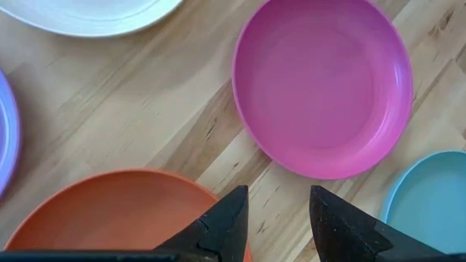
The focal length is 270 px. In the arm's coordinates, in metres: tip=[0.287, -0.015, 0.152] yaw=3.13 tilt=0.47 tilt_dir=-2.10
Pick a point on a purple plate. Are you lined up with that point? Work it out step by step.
Purple plate: pixel (3, 110)
Spot straight below the gripper: (229, 180)
Gap right in the image ≈ -0.182 m
Gap up in the image ≈ 0.060 m
Image right, in the arm's axes = (cos(yaw), sin(yaw)) = (cos(3.13), sin(3.13)) = (-1.000, 0.012)
Image up, in the arm's axes = (-sin(yaw), cos(yaw)) = (-0.012, -1.000)
Move = gap right × image right + gap up × image up = -0.182 × (-1.000, 0.012) + 0.060 × (-0.012, -1.000) = (0.181, -0.062) m
Goal = tip + move = (0.287, -0.015) + (0.181, -0.062) = (0.468, -0.077) m
Length of the move = √(0.181² + (-0.062)²) = 0.191 m
Lined up (within 0.02 m)? 0.191 ≥ 0.02, so no
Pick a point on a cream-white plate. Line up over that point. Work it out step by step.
Cream-white plate: pixel (88, 18)
Spot straight below the gripper: (229, 180)
Gap right in the image ≈ -0.127 m
Gap up in the image ≈ 0.146 m
Image right, in the arm's axes = (cos(yaw), sin(yaw)) = (cos(3.13), sin(3.13)) = (-1.000, 0.012)
Image up, in the arm's axes = (-sin(yaw), cos(yaw)) = (-0.012, -1.000)
Move = gap right × image right + gap up × image up = -0.127 × (-1.000, 0.012) + 0.146 × (-0.012, -1.000) = (0.125, -0.148) m
Goal = tip + move = (0.287, -0.015) + (0.125, -0.148) = (0.412, -0.163) m
Length of the move = √(0.125² + (-0.148)²) = 0.194 m
Already lined up (within 0.02 m)? 0.194 ≥ 0.02, so no
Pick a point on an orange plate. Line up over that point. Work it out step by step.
Orange plate: pixel (124, 210)
Spot straight below the gripper: (229, 180)
Gap right in the image ≈ -0.095 m
Gap up in the image ≈ -0.024 m
Image right, in the arm's axes = (cos(yaw), sin(yaw)) = (cos(3.13), sin(3.13)) = (-1.000, 0.012)
Image up, in the arm's axes = (-sin(yaw), cos(yaw)) = (-0.012, -1.000)
Move = gap right × image right + gap up × image up = -0.095 × (-1.000, 0.012) + (-0.024) × (-0.012, -1.000) = (0.095, 0.023) m
Goal = tip + move = (0.287, -0.015) + (0.095, 0.023) = (0.382, 0.008) m
Length of the move = √(0.095² + 0.023²) = 0.098 m
Already lined up (within 0.02 m)? 0.098 ≥ 0.02, so no
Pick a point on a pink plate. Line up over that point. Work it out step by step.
Pink plate: pixel (321, 69)
Spot straight below the gripper: (229, 180)
Gap right in the image ≈ 0.100 m
Gap up in the image ≈ 0.118 m
Image right, in the arm's axes = (cos(yaw), sin(yaw)) = (cos(3.13), sin(3.13)) = (-1.000, 0.012)
Image up, in the arm's axes = (-sin(yaw), cos(yaw)) = (-0.012, -1.000)
Move = gap right × image right + gap up × image up = 0.100 × (-1.000, 0.012) + 0.118 × (-0.012, -1.000) = (-0.101, -0.117) m
Goal = tip + move = (0.287, -0.015) + (-0.101, -0.117) = (0.186, -0.132) m
Length of the move = √((-0.101)² + (-0.117)²) = 0.155 m
Already lined up (within 0.02 m)? 0.155 ≥ 0.02, so no
